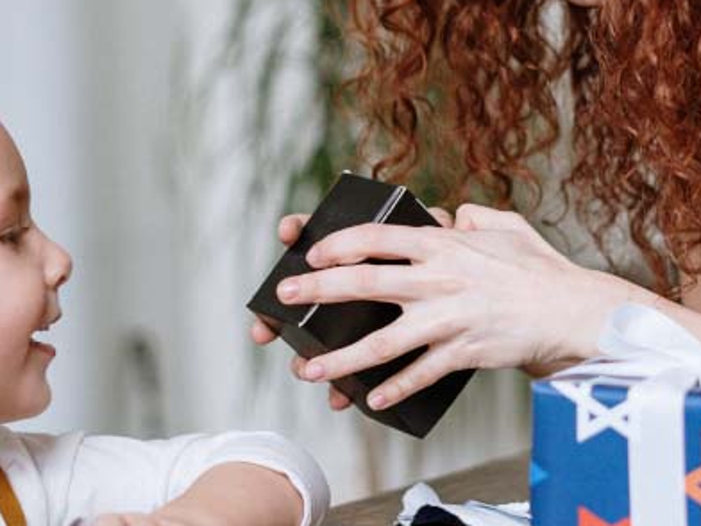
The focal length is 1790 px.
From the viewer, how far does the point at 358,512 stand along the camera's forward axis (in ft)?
4.98

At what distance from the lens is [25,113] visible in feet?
11.7

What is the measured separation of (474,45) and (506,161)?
13 centimetres

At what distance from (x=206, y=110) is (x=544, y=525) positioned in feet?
9.18

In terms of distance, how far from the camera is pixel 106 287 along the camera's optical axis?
3.84 m

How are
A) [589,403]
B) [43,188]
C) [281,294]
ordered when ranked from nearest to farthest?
[589,403], [281,294], [43,188]

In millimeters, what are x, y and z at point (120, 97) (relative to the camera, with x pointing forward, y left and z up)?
(3848, 490, 354)

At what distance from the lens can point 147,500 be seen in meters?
1.42

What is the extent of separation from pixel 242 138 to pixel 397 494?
2.07m

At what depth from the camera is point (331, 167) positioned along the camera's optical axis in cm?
337

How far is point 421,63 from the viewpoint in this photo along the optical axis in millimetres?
1809

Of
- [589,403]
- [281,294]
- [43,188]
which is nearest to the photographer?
[589,403]

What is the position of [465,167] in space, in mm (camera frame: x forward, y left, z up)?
(1885, -122, 101)

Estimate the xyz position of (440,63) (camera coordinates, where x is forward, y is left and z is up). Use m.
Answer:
(2.12, -0.11, 0.24)

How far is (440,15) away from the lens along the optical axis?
71.7 inches

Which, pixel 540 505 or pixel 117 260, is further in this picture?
pixel 117 260

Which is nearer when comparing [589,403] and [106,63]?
[589,403]

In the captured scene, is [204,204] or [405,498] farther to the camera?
[204,204]

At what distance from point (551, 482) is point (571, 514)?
3cm

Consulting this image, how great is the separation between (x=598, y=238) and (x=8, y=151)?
2.43 feet

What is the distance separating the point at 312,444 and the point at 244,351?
0.84 ft

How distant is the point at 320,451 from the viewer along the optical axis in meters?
3.90

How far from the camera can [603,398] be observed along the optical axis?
1128mm
